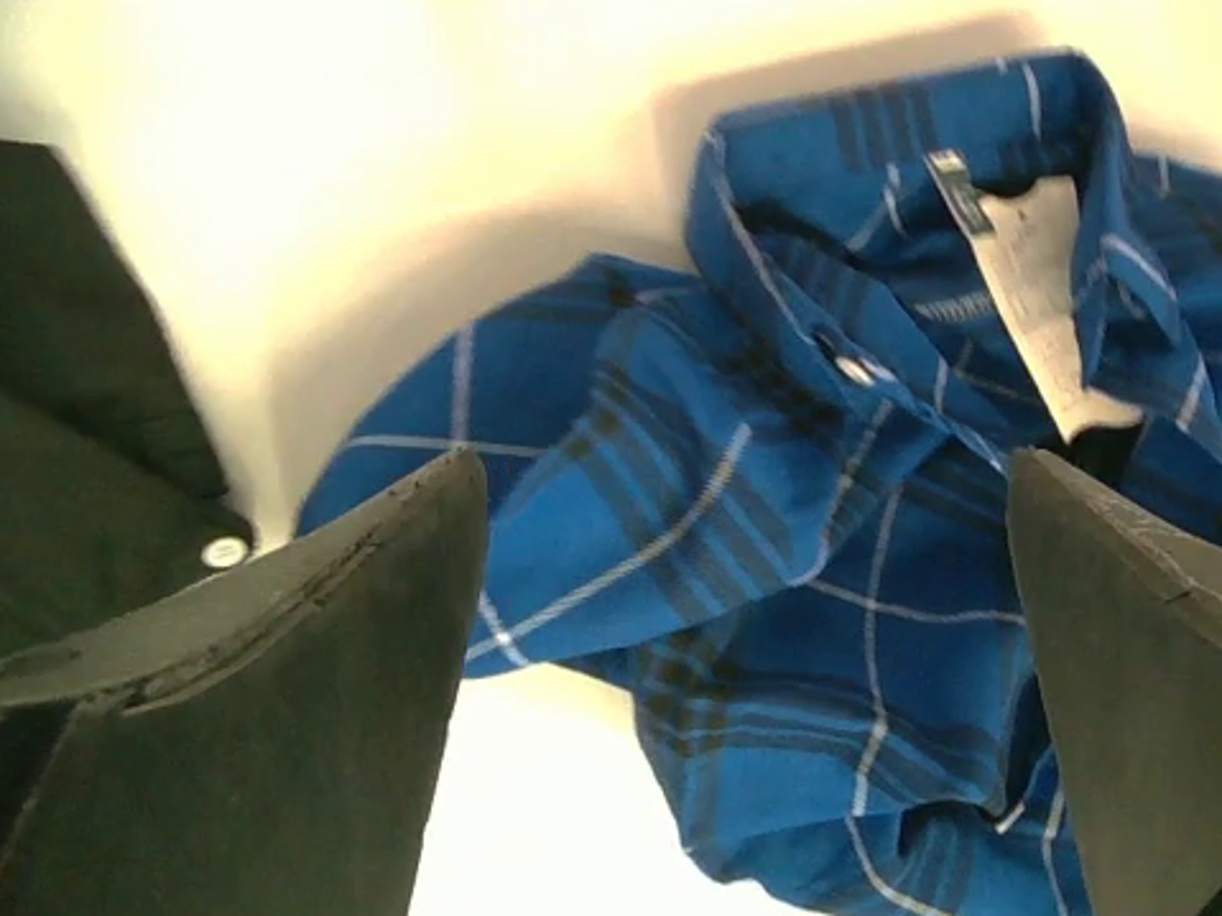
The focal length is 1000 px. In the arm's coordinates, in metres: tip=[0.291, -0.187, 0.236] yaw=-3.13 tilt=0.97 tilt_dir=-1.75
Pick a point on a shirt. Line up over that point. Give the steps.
Shirt: at (748, 455)
Spot straight below the gripper: (626, 455)
Error right in the image ≈ 0.036 m
Error up in the image ≈ 0.000 m
Image right, in the arm's axes = (cos(yaw), sin(yaw)) = (cos(-3.13), sin(-3.13)) = (-1.000, -0.012)
Image up, in the arm's axes = (-sin(yaw), cos(yaw)) = (0.012, -1.000)
Move = error right × image right + error up × image up = 0.036 × (-1.000, -0.012) + 0.000 × (0.012, -1.000) = (-0.036, 0.000) m
Goal = tip + move = (0.291, -0.187) + (-0.036, 0.000) = (0.255, -0.187) m
Length of the move = √((-0.036)² + 0.000²) = 0.036 m
Already lined up (within 0.02 m)? 0.036 ≥ 0.02, so no
